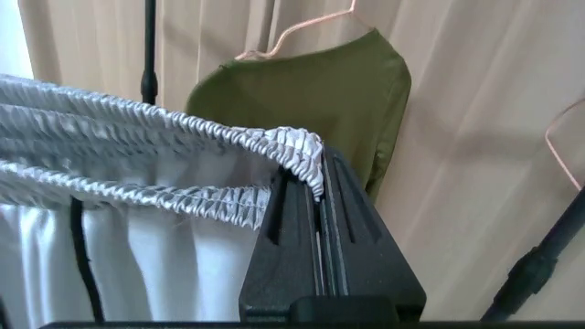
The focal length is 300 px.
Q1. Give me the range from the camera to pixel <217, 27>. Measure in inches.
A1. 25.0 in

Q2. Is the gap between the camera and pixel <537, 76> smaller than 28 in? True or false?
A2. true

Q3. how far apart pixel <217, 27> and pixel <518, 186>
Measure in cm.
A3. 67.2 cm

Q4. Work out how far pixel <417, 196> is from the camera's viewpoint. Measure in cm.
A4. 61.7 cm

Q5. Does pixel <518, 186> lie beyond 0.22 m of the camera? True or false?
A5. true

